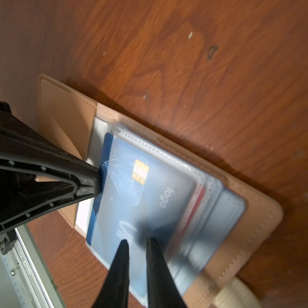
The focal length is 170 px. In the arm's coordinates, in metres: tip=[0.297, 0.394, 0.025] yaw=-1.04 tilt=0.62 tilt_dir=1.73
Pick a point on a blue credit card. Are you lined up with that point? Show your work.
Blue credit card: at (136, 203)
Going straight down, the gripper lands at: (148, 235)
Error right in the picture ≈ -0.010 m
Error up in the picture ≈ 0.016 m
Picture right, in the arm's axes = (cos(yaw), sin(yaw)) = (cos(-1.04), sin(-1.04)) = (0.506, -0.862)
Picture up, in the arm's axes = (-sin(yaw), cos(yaw)) = (0.862, 0.506)
Move = error right × picture right + error up × picture up = -0.010 × (0.506, -0.862) + 0.016 × (0.862, 0.506) = (0.009, 0.017) m
Target = tip + move = (0.297, 0.394) + (0.009, 0.017) = (0.306, 0.411) m
Length of the move = √(0.009² + 0.017²) = 0.019 m
Lined up (within 0.02 m)? 0.019 < 0.02, so yes
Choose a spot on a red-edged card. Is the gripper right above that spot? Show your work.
Red-edged card: at (198, 203)
Going straight down, the gripper lands at: (148, 235)
Error right in the picture ≈ 0.027 m
Error up in the picture ≈ 0.028 m
Picture right, in the arm's axes = (cos(yaw), sin(yaw)) = (cos(-1.04), sin(-1.04)) = (0.506, -0.862)
Picture up, in the arm's axes = (-sin(yaw), cos(yaw)) = (0.862, 0.506)
Move = error right × picture right + error up × picture up = 0.027 × (0.506, -0.862) + 0.028 × (0.862, 0.506) = (0.038, -0.009) m
Target = tip + move = (0.297, 0.394) + (0.038, -0.009) = (0.335, 0.385) m
Length of the move = √(0.038² + (-0.009)²) = 0.039 m
Lined up (within 0.02 m)? 0.039 ≥ 0.02, so no
